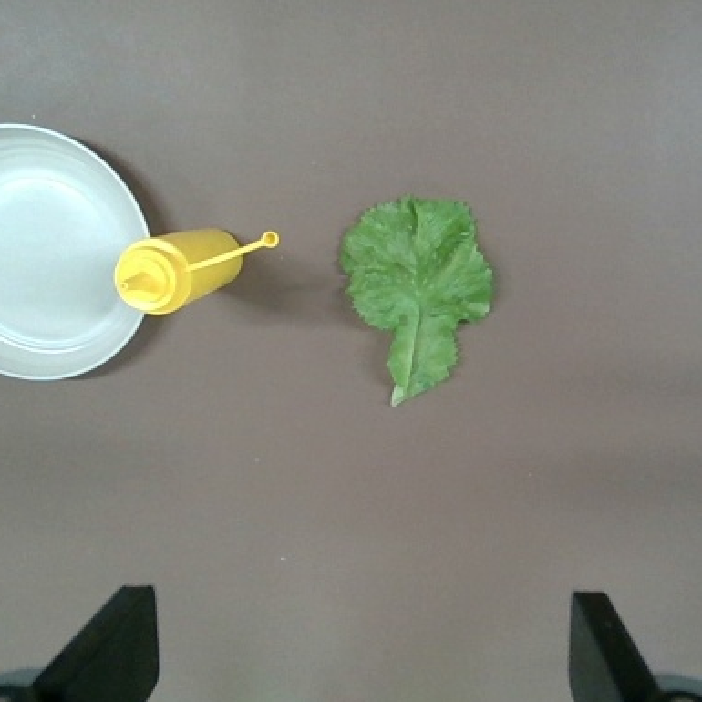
If the leaf is dragged toward the yellow squeeze bottle seen at (170, 270), which side of the leaf trails, right or left? right
Someone meant to say 'the left one' of the yellow squeeze bottle seen at (170, 270) and the leaf, as the camera sees them, but said 'the right one' by mistake. Which did they intend, the leaf or the yellow squeeze bottle seen at (170, 270)? the yellow squeeze bottle
